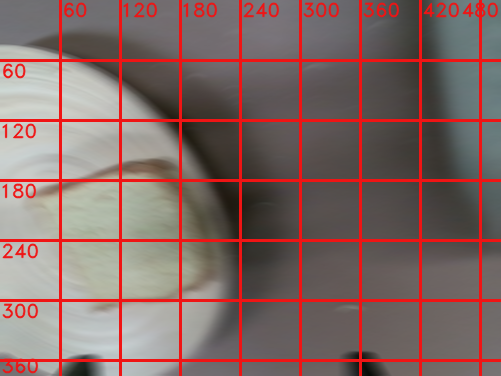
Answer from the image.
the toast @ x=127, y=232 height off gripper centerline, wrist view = up 1.7 cm
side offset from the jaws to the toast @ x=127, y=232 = left 8.8 cm
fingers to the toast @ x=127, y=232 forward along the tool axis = 18.9 cm
